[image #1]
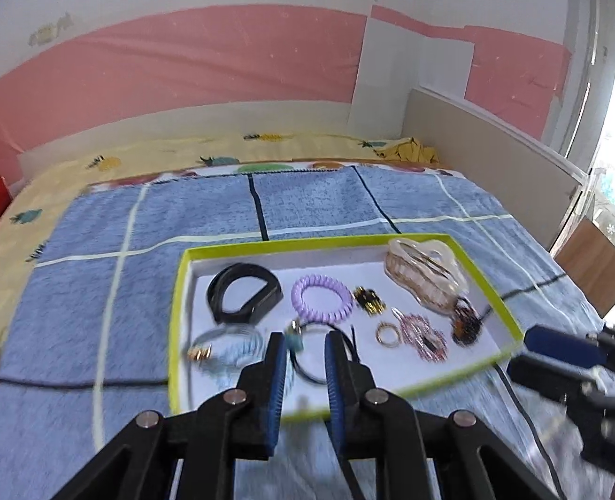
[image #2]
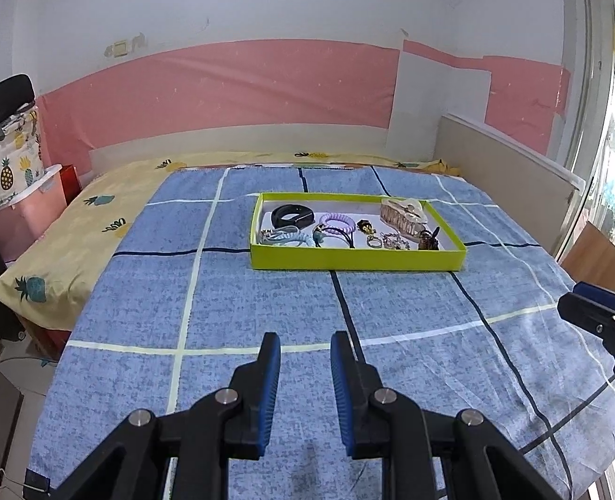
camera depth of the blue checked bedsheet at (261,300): 29.3 centimeters
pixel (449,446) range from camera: 5.9 centimeters
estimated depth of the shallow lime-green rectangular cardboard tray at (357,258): 33.1 centimeters
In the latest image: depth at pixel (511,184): 94.1 centimeters
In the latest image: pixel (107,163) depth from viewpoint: 135.0 centimeters
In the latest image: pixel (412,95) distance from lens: 134.0 centimeters
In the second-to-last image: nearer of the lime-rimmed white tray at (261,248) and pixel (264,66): the lime-rimmed white tray at (261,248)
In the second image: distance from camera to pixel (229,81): 123.5 centimeters
